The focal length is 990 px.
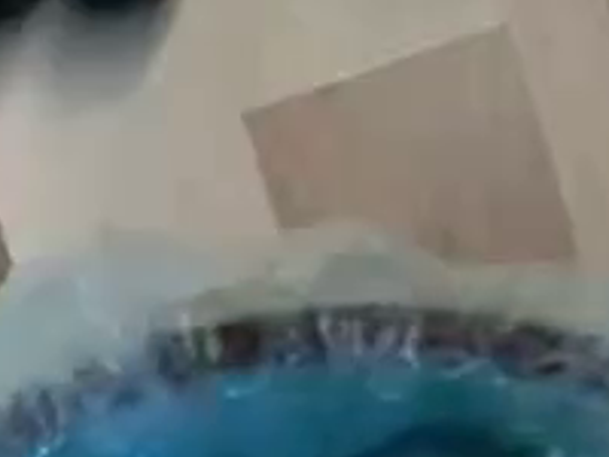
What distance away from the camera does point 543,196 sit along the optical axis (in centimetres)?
14.4

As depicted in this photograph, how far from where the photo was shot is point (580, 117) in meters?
0.144

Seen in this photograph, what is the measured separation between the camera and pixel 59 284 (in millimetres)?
140

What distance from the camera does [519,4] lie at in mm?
144

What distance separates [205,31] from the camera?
0.141 m

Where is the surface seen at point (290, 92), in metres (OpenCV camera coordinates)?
(-0.002, -0.019, 0.142)

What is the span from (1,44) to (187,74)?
2.7 cm

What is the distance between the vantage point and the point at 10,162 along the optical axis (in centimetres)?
14.0

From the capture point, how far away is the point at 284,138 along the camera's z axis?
0.142m

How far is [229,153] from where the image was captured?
141 mm

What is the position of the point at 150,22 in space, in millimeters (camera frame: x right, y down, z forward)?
(-22, -29, 141)

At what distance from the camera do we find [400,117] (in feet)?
0.468

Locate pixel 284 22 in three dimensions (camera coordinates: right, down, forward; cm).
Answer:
(-0.3, -2.8, 14.2)
